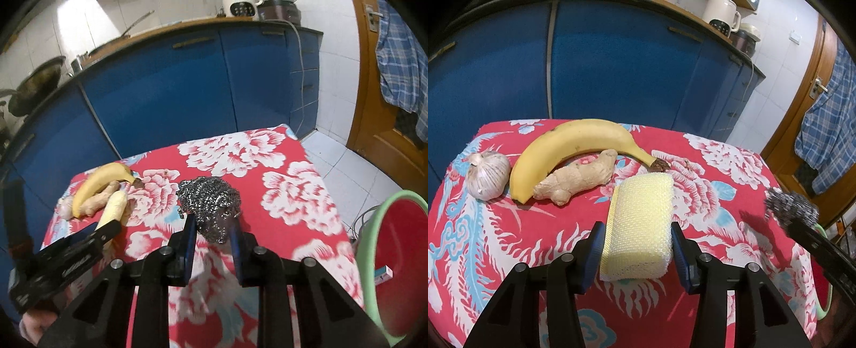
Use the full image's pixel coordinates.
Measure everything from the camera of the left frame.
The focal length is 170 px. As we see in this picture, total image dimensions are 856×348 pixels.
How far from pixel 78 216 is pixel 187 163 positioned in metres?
0.223

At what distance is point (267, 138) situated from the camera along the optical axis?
25.8 cm

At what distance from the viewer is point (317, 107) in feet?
3.090

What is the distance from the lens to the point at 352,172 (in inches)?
29.66

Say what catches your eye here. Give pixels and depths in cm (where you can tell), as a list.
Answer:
- small box (382, 275)
- green-rimmed red basin (369, 241)
- steel wool scourer (208, 195): 11.9 cm

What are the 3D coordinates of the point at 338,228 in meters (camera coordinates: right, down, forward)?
(0.132, 0.054, 0.131)

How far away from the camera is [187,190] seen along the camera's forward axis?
5.34 inches

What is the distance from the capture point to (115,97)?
14.70 inches

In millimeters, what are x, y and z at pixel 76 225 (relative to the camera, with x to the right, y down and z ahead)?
(-255, 90, 217)

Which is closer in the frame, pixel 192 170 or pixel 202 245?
pixel 202 245

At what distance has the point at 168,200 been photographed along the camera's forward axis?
0.212 meters

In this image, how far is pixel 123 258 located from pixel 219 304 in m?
0.125

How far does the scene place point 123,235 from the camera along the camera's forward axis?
18.6 centimetres

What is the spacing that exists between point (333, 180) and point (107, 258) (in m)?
1.037

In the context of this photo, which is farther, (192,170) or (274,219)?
(192,170)

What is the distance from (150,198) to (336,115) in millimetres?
1239

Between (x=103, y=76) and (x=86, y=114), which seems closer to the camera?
(x=103, y=76)

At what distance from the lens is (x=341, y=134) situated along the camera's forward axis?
0.905m
